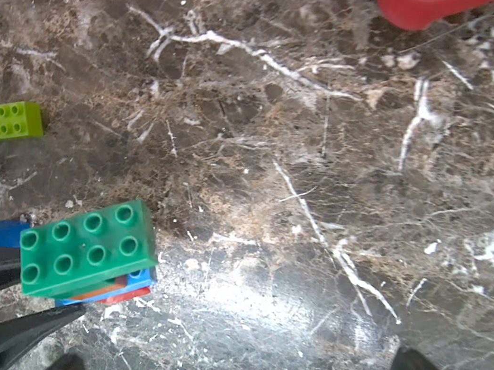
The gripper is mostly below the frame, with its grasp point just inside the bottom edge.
From the fingertips, how far forward (along the gripper axis) is the lime green brick seen at (7,120)?
Answer: 9.9 inches
Work out how far left or right the lime green brick seen at (7,120) is from the claw.
Answer: 9.4 inches to the left
